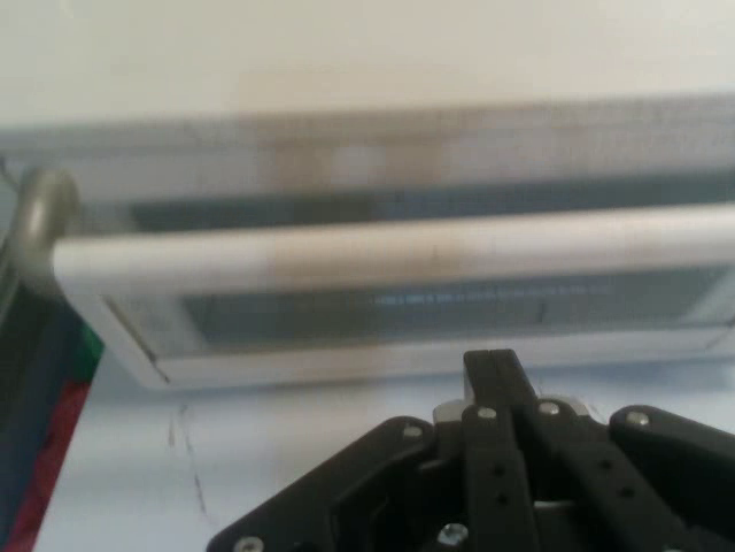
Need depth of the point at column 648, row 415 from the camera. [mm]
136mm

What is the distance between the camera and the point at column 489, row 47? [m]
0.285m

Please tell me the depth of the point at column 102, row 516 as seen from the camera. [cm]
50.3cm

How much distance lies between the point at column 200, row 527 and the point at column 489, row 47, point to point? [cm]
38.5cm

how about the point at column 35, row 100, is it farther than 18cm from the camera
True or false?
True

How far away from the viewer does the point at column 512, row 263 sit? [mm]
278mm

